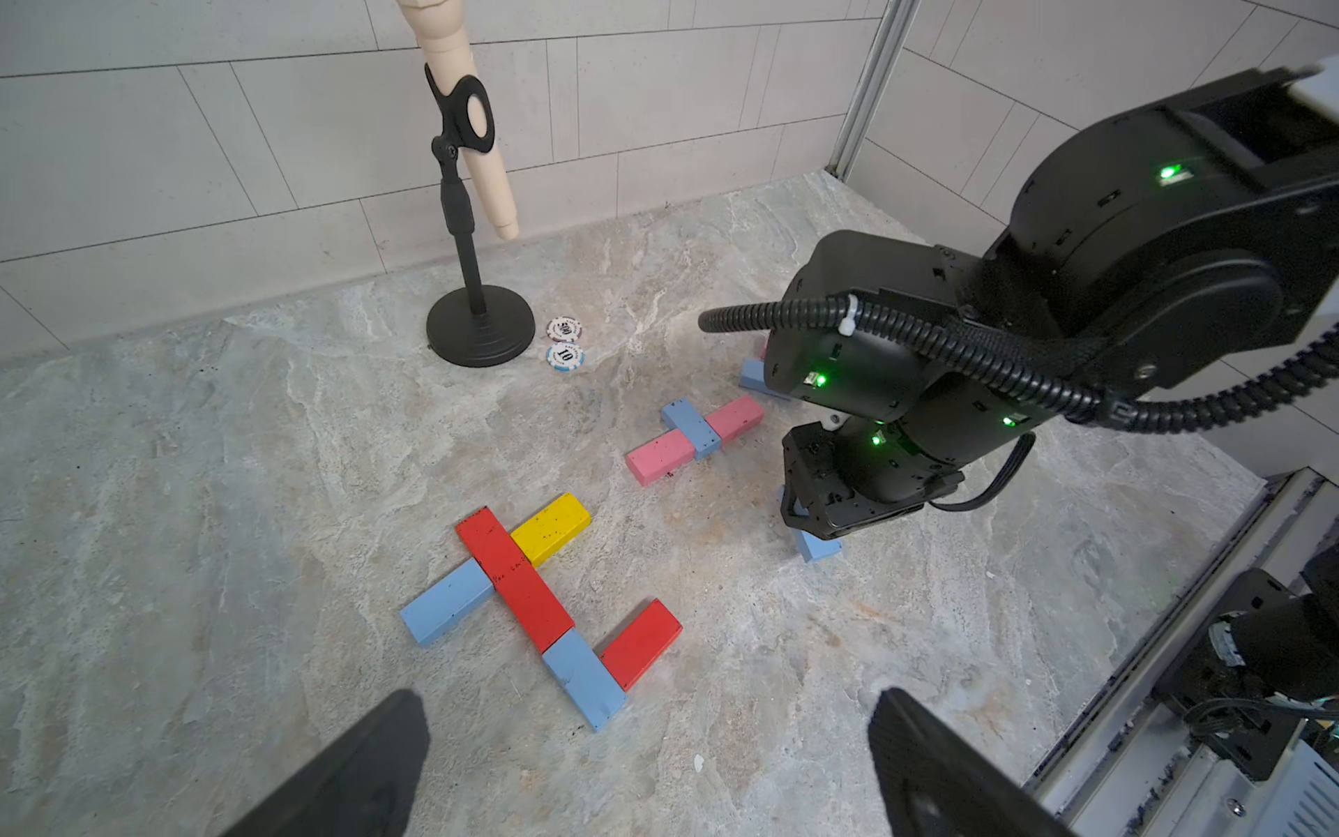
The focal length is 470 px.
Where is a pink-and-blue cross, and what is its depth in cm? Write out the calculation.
Pixel: (696, 434)
Opposite edges: (676, 401), (704, 458)
Apparent size = √((704 − 676)² + (458 − 401)²) = 64 px
Actual size ≈ 6.3 cm
Distance = focal length × actual size / apparent size = 470 × 6.3 / 64 = 46.3 cm
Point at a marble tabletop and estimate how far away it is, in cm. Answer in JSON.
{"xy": [217, 471], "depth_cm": 40.0}
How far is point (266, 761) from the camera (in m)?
0.291
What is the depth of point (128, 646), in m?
0.320
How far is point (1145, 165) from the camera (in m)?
0.156
